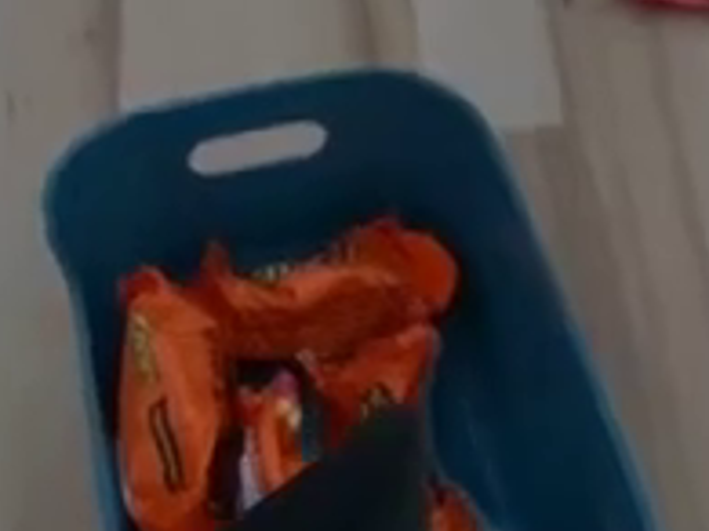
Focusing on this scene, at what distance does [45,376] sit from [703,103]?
0.208m

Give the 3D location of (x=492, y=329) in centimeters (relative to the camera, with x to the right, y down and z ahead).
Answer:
(3.5, 1.6, 28.9)

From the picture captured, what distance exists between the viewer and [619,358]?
0.311 m

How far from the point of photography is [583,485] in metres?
0.250

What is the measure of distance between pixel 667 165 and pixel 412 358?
4.40 inches

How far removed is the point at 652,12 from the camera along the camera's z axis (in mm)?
382

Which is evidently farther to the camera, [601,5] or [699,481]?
[601,5]

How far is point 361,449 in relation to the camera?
3.77 inches

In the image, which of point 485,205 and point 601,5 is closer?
point 485,205

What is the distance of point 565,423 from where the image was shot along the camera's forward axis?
255 mm

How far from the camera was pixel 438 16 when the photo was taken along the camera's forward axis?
1.255ft

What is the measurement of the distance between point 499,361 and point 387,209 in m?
0.055

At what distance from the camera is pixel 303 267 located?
298 mm

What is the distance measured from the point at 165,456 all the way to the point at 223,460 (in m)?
0.012

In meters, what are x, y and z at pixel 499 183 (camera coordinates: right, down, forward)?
(0.034, -0.019, 0.273)

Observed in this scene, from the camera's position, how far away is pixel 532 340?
0.266 meters

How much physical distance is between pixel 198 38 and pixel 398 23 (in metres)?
0.063

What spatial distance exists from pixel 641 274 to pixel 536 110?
0.065 metres

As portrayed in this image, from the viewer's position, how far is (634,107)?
360 mm

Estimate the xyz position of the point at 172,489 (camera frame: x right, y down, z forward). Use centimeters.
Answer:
(-3.7, 4.6, 25.2)
